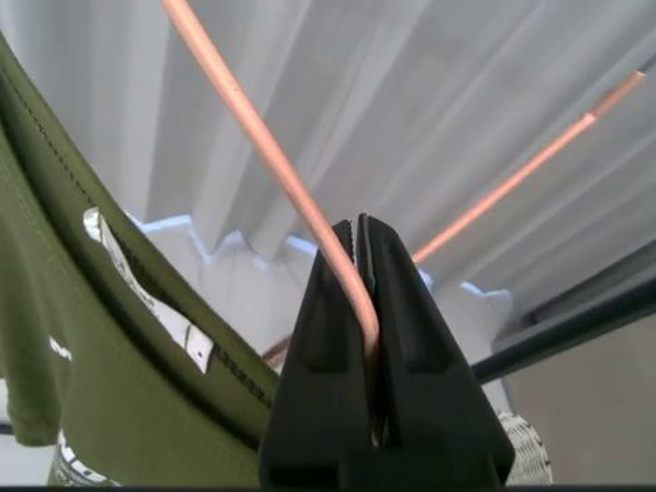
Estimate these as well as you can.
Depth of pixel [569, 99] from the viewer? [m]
About 0.933 m.
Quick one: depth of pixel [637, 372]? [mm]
I'd estimate 1200 mm.
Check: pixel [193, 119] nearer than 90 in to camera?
yes
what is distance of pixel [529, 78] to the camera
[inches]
I'd estimate 35.7 in.
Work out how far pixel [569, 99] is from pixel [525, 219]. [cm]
I'd say 41.3 cm.
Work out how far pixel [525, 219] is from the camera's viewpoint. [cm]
About 126.8 cm.
